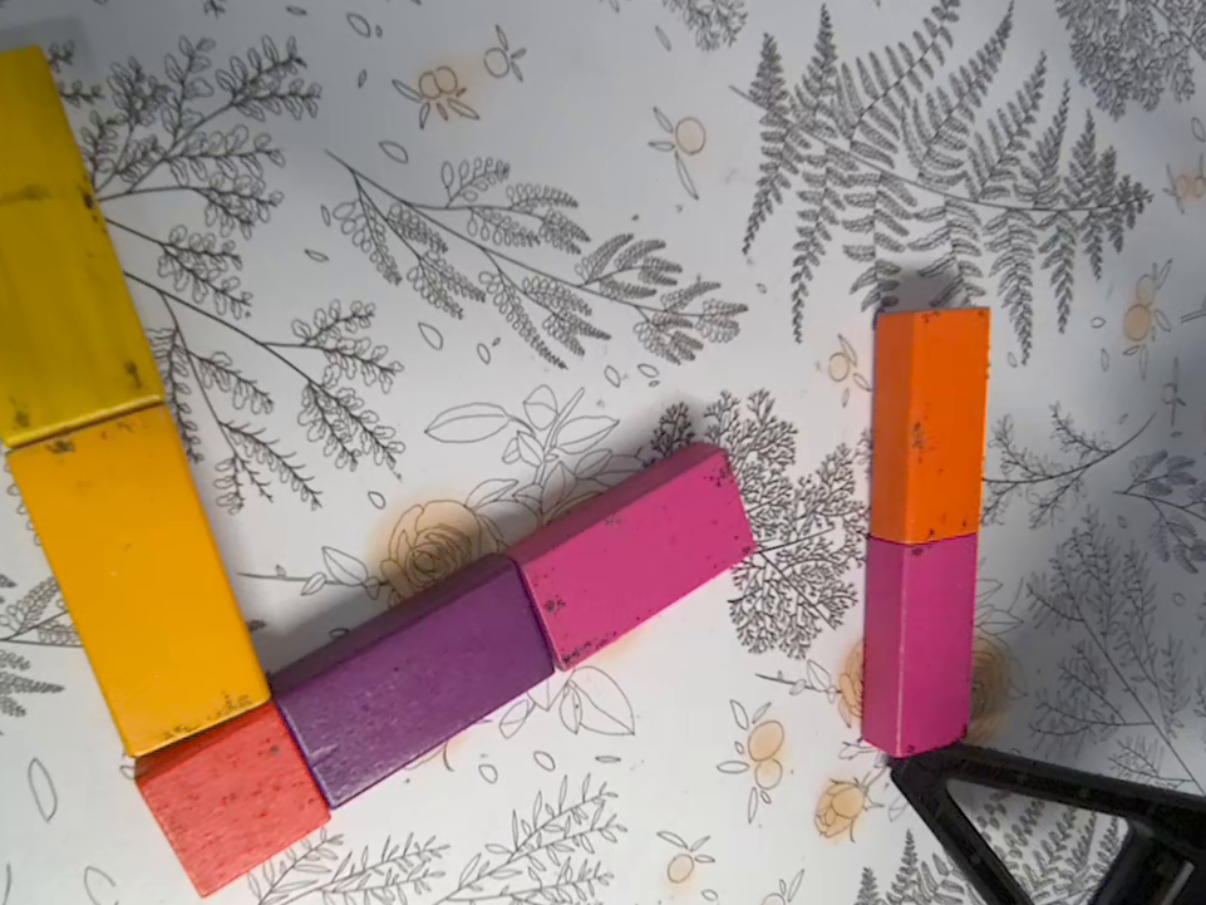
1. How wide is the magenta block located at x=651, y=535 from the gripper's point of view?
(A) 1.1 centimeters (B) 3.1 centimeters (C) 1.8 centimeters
(B)
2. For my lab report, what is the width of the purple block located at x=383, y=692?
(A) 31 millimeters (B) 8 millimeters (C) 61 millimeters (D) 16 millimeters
(A)
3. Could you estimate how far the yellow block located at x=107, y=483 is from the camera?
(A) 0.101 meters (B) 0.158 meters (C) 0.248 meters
(B)
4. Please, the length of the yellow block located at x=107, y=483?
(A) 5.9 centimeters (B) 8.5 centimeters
(A)
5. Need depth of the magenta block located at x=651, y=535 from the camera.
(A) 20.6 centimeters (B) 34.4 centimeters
(A)
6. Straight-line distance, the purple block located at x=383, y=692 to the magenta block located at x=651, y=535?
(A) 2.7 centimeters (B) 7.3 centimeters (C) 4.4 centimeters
(B)
